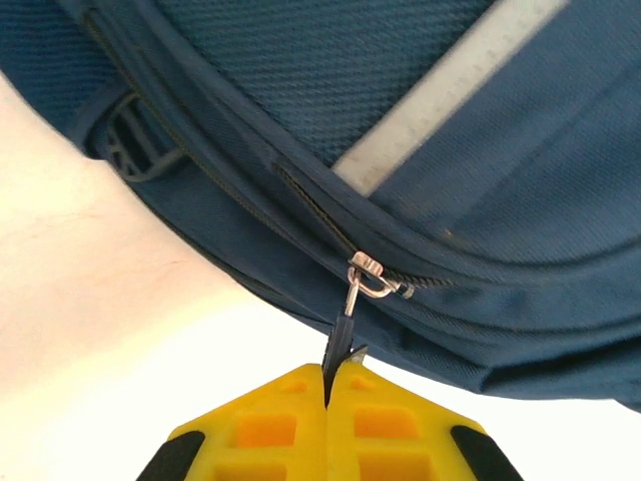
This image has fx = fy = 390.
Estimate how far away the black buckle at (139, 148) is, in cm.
15.6
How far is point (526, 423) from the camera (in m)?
0.183
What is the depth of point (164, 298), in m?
0.188
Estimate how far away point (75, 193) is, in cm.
19.1
